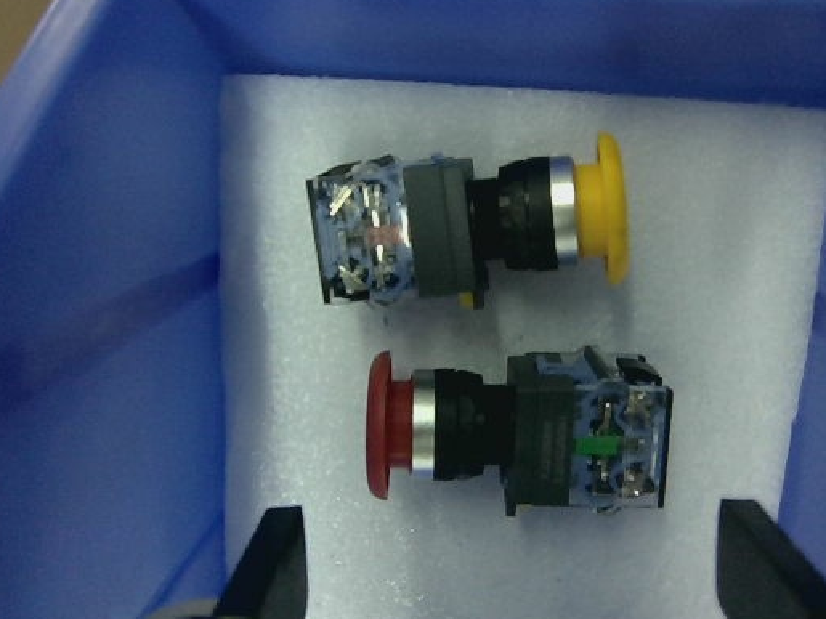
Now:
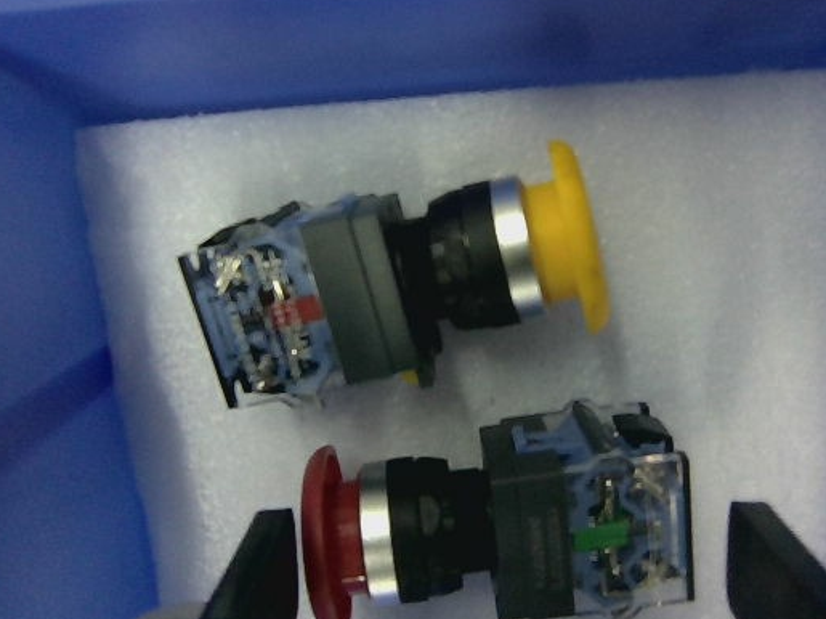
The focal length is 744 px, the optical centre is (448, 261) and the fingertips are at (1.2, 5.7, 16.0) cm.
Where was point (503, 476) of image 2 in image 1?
[527, 386]
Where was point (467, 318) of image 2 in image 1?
[518, 259]
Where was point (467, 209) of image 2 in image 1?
[531, 174]
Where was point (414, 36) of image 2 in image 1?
[507, 39]
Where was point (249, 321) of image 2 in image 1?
[352, 237]
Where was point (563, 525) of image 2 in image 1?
[569, 431]
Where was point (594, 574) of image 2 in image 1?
[587, 476]
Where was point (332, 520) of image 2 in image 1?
[389, 408]
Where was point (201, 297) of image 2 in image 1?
[318, 213]
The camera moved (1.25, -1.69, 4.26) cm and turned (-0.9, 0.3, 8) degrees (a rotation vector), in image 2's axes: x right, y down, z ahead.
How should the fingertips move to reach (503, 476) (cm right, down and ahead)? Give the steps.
In image 1: (527, 386)
Lens distortion: small
With the camera's turn undone = (527, 386) rotated by (0.9, -0.3, -8) degrees = (539, 362)
Shift in y = 362 - 476 = -114 px
Pixels from centre = 362 - 261 = 101 px
Depth = (focal length * move down - pixels from centre * move ahead) / shift = (744 * (-1.69) - 101 * 4.26) / (-114) = (-1257.36 - 430.26) / (-114) = -1687.62 / (-114) = 14.8 cm
Right of the camera = (x - centre x) * depth / focal length = (503 - 448) * 14.8 / 744 = 1.1 cm
Down from the camera = (y - centre y) * depth / focal length = (476 - 261) * 14.8 / 744 = 4.3 cm
Offset = (right, down, depth) - fingertips = (1.1, 4.3, 14.8) - (1.2, 5.7, 16.0) = (-0.1, -1.4, -1.2) cm
Between the fingers? maybe
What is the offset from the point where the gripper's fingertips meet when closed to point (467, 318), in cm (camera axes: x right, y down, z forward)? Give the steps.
In image 1: (518, 259)
Lens distortion: small
With the camera's turn undone = (518, 259) rotated by (0.9, -0.3, -8) degrees = (512, 238)
Shift in y = 238 - 318 = -80 px
Pixels from centre = 238 - 261 = -23 px
Depth = (focal length * move down - pixels from centre * move ahead) / shift = (744 * (-1.69) - (-23) * 4.26) / (-80) = (-1257.36 - (-97.98)) / (-80) = -1159.38 / (-80) = 14.5 cm
Right of the camera = (x - centre x) * depth / focal length = (467 - 448) * 14.5 / 744 = 0.4 cm
Down from the camera = (y - centre y) * depth / focal length = (318 - 261) * 14.5 / 744 = 1.1 cm
Offset = (right, down, depth) - fingertips = (0.4, 1.1, 14.5) - (1.2, 5.7, 16.0) = (-0.8, -4.6, -1.5) cm
Between the fingers? no
